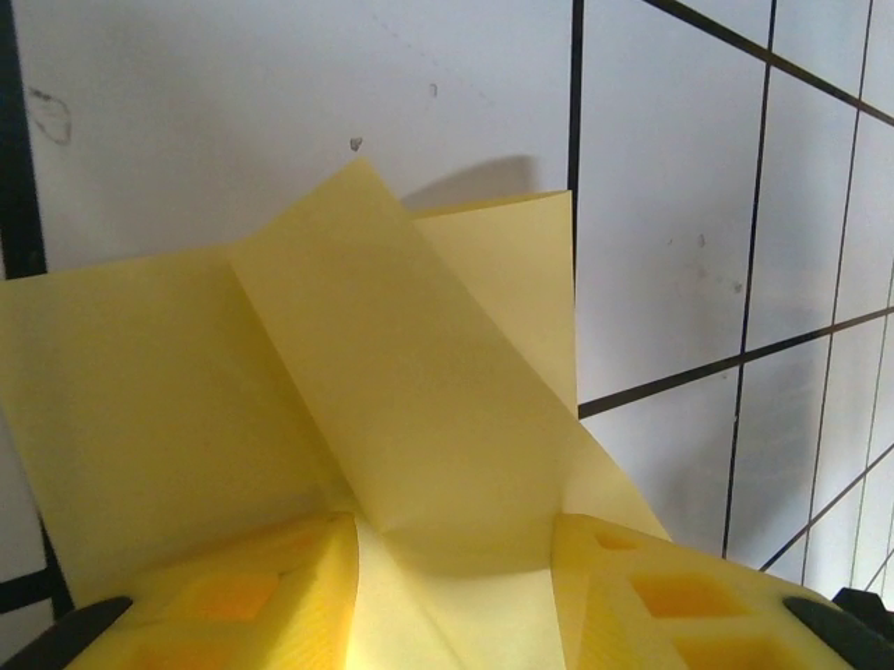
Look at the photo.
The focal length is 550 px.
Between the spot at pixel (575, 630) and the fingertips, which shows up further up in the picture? The fingertips.
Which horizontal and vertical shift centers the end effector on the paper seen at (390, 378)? Left: 0.4 inches / up: 1.1 inches.
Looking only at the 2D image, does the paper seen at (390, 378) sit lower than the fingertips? No.
